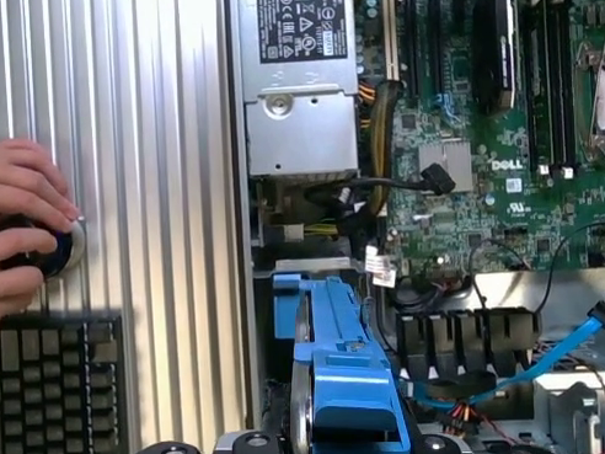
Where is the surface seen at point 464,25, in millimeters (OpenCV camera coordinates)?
(141, -177, 421)

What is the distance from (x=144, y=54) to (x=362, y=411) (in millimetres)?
434

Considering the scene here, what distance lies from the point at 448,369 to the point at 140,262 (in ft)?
0.947

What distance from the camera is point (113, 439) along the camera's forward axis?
1.415 ft

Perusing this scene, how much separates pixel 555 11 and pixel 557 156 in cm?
12.5

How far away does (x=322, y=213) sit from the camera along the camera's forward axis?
0.416 metres

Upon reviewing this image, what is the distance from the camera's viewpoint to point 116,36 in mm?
455

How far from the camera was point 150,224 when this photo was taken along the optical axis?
18.01 inches

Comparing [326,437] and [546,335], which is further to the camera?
[546,335]

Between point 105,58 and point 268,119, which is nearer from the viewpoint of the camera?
point 268,119

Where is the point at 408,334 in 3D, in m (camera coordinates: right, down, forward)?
(0.077, 0.078, 0.355)

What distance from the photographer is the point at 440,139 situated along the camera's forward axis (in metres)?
0.424

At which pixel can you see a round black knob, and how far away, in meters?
(43, 249), 0.395 meters

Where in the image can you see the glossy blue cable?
(541, 361)

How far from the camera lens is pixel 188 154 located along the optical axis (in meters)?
0.456

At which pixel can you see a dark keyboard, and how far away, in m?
(51, 412), 0.425 m

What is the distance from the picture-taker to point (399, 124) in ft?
1.394

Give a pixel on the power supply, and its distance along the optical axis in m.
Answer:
[295, 57], 0.278 m

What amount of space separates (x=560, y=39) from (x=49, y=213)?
459 mm

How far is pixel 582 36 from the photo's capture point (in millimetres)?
417

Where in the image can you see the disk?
(303,412)

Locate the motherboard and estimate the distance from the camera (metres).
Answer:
(492, 106), 0.369 metres

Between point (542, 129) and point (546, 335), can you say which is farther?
point (546, 335)
